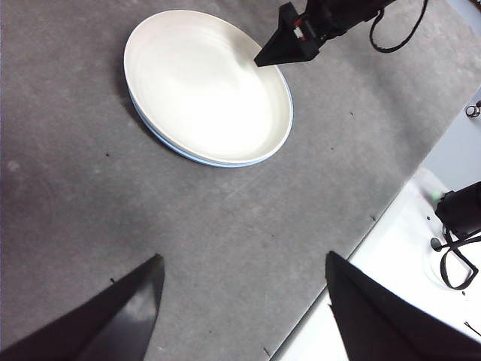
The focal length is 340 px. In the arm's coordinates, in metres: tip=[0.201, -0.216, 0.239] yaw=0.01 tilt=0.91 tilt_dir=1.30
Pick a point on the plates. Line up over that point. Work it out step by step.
Plates: at (207, 86)
Spot straight below the gripper: (164, 326)
Error right in the image ≈ 0.018 m
Error up in the image ≈ 0.272 m
Image right, in the arm's axes = (cos(yaw), sin(yaw)) = (cos(0.01), sin(0.01)) = (1.000, 0.010)
Image up, in the arm's axes = (-sin(yaw), cos(yaw)) = (-0.010, 1.000)
Move = error right × image right + error up × image up = 0.018 × (1.000, 0.010) + 0.272 × (-0.010, 1.000) = (0.015, 0.272) m
Target = tip + move = (0.201, -0.216) + (0.015, 0.272) = (0.216, 0.056) m
Distance to move = √(0.015² + 0.272²) = 0.272 m
Lined up before moving (within 0.02 m)? 0.272 ≥ 0.02, so no
